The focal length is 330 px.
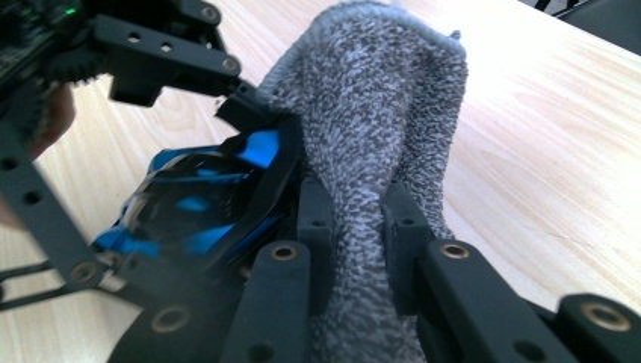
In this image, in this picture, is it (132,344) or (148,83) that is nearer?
(132,344)

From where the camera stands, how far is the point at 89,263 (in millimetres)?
90

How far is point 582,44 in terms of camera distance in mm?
297

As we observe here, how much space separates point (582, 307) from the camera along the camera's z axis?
0.176 feet

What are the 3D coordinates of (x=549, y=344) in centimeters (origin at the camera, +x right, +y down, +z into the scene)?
(3.1, 2.2, 4.4)

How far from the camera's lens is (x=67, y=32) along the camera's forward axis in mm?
99

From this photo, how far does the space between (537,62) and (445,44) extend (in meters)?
0.263

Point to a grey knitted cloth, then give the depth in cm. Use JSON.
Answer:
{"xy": [378, 114], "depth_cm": 8.9}

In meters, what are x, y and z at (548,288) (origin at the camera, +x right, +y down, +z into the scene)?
(0.137, 0.065, 0.196)

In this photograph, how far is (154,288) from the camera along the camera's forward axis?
0.096m

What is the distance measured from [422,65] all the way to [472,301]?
67mm

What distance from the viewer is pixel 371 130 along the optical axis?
89 millimetres

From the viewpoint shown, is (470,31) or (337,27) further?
(470,31)

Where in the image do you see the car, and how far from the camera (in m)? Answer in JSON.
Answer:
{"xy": [204, 204], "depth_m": 0.122}

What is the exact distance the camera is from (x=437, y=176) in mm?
105

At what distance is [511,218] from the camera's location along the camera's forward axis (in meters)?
0.221

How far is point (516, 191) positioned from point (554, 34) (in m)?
0.184

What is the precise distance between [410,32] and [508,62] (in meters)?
0.258

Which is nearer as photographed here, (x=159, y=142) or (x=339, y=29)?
(x=339, y=29)
